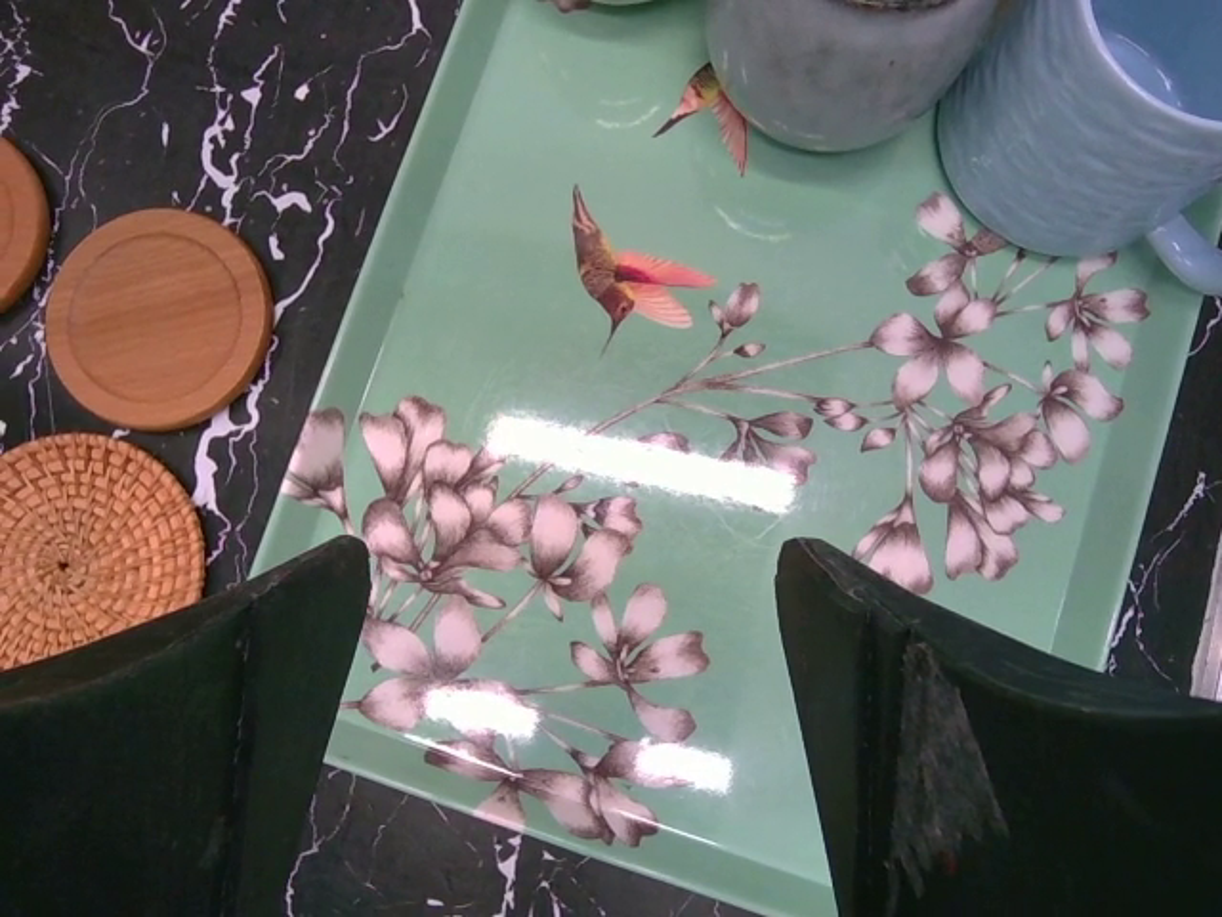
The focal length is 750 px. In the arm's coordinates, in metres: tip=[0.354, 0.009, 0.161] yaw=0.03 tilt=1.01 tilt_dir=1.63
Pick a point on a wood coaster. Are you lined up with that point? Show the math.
Wood coaster: pixel (159, 310)
Going straight down, the gripper lands at: (593, 558)
Gap right in the picture ≈ -0.173 m
Gap up in the picture ≈ 0.097 m
Picture right, in the arm's axes = (cos(yaw), sin(yaw)) = (cos(0.03), sin(0.03)) = (1.000, 0.030)
Picture up, in the arm's axes = (-sin(yaw), cos(yaw)) = (-0.030, 1.000)
Move = gap right × picture right + gap up × picture up = -0.173 × (1.000, 0.030) + 0.097 × (-0.030, 1.000) = (-0.176, 0.092) m
New position = tip + move = (0.354, 0.009) + (-0.176, 0.092) = (0.178, 0.101) m
Length of the move = √((-0.176)² + 0.092²) = 0.199 m
Lined up (within 0.02 m)? 0.199 ≥ 0.02, so no
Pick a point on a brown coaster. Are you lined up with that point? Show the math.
Brown coaster: pixel (100, 526)
Going straight down, the gripper lands at: (593, 558)
Gap right in the picture ≈ -0.193 m
Gap up in the picture ≈ 0.012 m
Picture right, in the arm's axes = (cos(yaw), sin(yaw)) = (cos(0.03), sin(0.03)) = (1.000, 0.030)
Picture up, in the arm's axes = (-sin(yaw), cos(yaw)) = (-0.030, 1.000)
Move = gap right × picture right + gap up × picture up = -0.193 × (1.000, 0.030) + 0.012 × (-0.030, 1.000) = (-0.193, 0.006) m
New position = tip + move = (0.354, 0.009) + (-0.193, 0.006) = (0.161, 0.015) m
Length of the move = √((-0.193)² + 0.006²) = 0.193 m
Lined up (within 0.02 m)? 0.193 ≥ 0.02, so no
